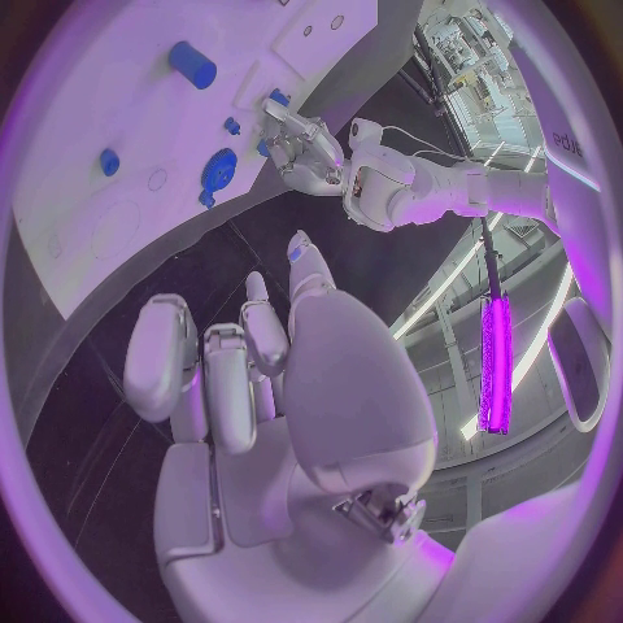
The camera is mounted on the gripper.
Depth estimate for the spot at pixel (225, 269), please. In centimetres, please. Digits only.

81.7

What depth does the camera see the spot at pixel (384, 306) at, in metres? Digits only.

1.210

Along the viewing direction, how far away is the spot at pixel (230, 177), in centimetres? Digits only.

22.2

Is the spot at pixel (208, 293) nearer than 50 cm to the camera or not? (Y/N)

N

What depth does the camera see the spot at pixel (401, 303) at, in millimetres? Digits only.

1217

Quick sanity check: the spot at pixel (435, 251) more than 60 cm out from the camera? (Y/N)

Y

